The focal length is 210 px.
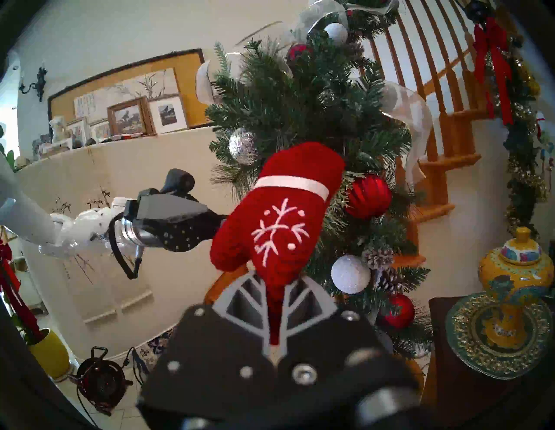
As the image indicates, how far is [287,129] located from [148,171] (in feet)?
4.59

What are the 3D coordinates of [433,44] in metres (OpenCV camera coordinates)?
(0.711, -0.754, 0.725)

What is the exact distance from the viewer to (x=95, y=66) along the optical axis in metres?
1.37

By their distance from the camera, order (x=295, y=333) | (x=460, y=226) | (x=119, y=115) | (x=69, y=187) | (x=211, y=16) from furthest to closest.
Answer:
(x=211, y=16) > (x=119, y=115) > (x=69, y=187) > (x=460, y=226) > (x=295, y=333)

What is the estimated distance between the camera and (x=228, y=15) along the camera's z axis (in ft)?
5.31

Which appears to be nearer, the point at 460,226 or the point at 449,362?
the point at 449,362

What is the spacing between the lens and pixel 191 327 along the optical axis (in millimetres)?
66

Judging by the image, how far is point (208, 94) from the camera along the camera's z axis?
43.2cm

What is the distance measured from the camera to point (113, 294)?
1.24 metres

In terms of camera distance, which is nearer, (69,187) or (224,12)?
(69,187)

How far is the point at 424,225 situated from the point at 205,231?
922 mm

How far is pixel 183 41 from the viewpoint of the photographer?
155.8 centimetres

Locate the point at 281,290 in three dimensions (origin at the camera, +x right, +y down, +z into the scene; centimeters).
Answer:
(0.3, 3.5, 9.4)

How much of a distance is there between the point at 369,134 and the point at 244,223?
0.29 meters

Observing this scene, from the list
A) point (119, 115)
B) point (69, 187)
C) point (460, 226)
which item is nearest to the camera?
point (460, 226)

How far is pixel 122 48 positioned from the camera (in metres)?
1.43

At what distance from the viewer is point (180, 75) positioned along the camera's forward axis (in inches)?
62.21

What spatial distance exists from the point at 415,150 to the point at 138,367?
1.74 metres

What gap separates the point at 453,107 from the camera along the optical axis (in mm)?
793

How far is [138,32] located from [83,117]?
878 mm

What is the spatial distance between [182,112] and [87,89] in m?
0.84

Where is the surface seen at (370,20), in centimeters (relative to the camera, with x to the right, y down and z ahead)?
(29.9, -59.8, 53.2)
